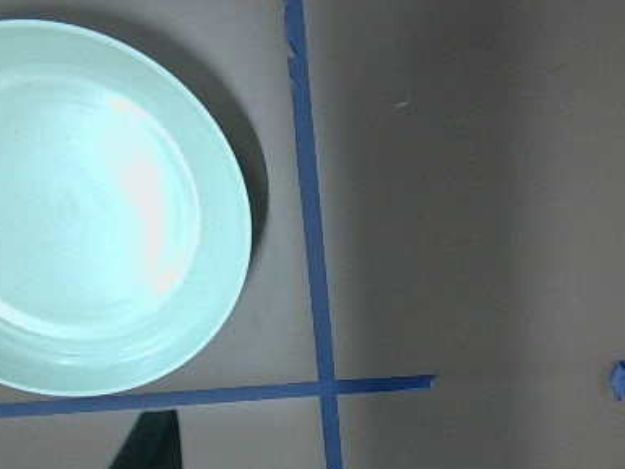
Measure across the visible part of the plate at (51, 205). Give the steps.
Actual span ≈ 19.7 cm
Edges: (50, 21), (50, 395)
Apparent span = 395 - 21 = 374 px
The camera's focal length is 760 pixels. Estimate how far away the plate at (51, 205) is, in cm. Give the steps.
Distance from the camera = focal length · actual span / apparent span = 760 · 19.7 / 374 = 40.0 cm
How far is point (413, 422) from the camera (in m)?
0.45
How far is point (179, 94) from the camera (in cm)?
35.9
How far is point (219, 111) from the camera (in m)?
0.38
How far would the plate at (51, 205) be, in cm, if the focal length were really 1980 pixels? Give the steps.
Distance from the camera = focal length · actual span / apparent span = 1980 · 19.7 / 374 = 104.3 cm
